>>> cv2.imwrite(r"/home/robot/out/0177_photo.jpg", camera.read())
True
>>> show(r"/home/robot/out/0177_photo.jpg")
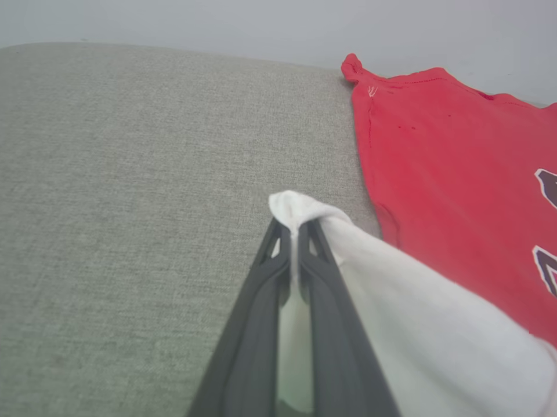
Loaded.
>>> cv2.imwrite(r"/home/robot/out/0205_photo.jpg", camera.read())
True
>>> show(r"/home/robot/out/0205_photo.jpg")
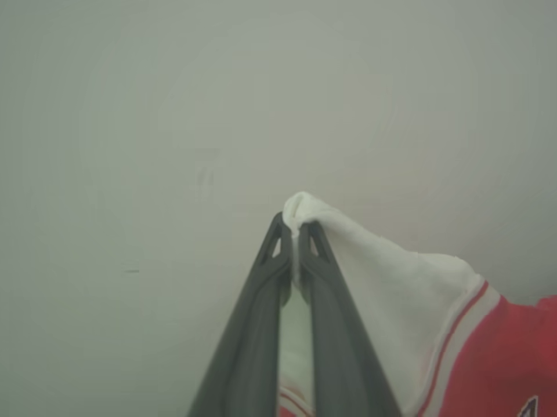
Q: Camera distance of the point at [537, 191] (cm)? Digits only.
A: 39
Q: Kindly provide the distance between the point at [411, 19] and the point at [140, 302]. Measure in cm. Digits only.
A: 48
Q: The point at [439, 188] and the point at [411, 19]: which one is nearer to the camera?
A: point at [411, 19]
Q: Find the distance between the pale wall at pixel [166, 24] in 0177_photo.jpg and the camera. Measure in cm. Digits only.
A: 46
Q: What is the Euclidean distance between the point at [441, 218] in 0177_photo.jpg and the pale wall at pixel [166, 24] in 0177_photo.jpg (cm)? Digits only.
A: 51
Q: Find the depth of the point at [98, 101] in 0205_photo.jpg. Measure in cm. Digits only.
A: 30
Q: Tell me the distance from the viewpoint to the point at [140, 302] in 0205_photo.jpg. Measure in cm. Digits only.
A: 36
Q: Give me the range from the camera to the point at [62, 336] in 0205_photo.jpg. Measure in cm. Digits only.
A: 36
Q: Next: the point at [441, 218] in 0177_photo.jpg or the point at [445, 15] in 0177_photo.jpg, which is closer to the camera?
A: point at [441, 218] in 0177_photo.jpg
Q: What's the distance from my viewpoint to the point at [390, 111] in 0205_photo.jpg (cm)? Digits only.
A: 34
